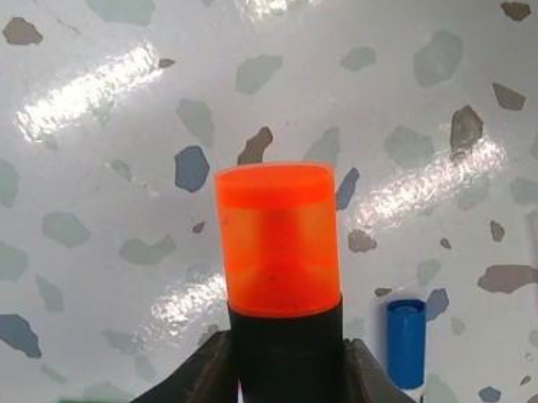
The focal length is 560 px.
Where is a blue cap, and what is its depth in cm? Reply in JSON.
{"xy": [405, 327], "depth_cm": 20.3}
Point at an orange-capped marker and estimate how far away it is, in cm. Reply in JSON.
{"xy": [277, 208], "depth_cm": 11.9}
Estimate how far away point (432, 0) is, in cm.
18.2
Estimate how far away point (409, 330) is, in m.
0.20
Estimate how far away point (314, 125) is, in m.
0.19
